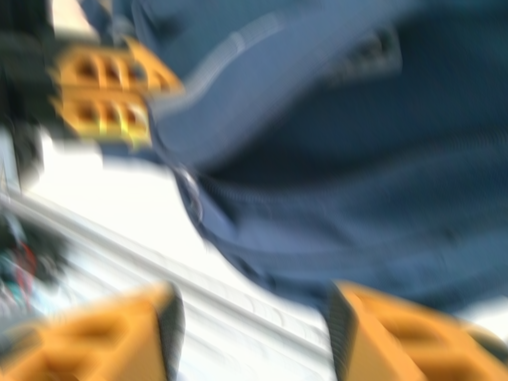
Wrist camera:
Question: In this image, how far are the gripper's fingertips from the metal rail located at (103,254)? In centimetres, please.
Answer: ~35.0 cm

